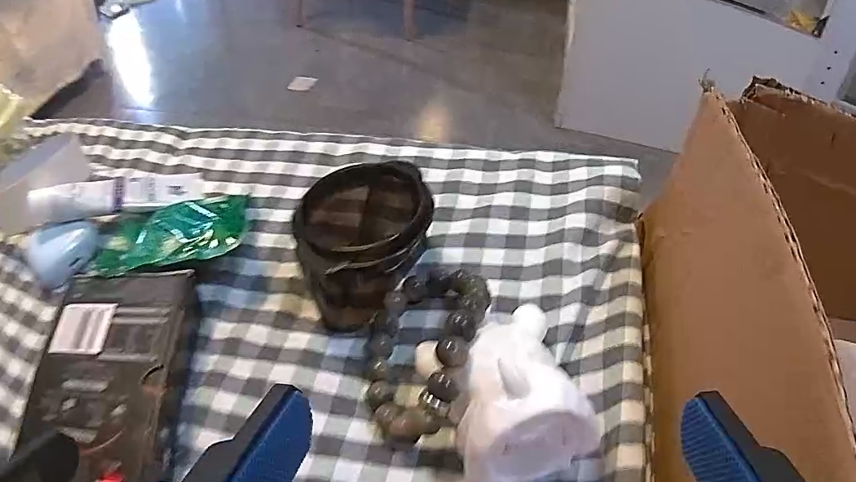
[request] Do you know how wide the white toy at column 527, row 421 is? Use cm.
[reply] 3.9 centimetres
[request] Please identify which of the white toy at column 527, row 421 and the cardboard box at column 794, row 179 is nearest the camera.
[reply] the white toy
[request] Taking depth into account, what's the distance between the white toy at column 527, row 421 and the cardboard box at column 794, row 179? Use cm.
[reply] 20.6 centimetres
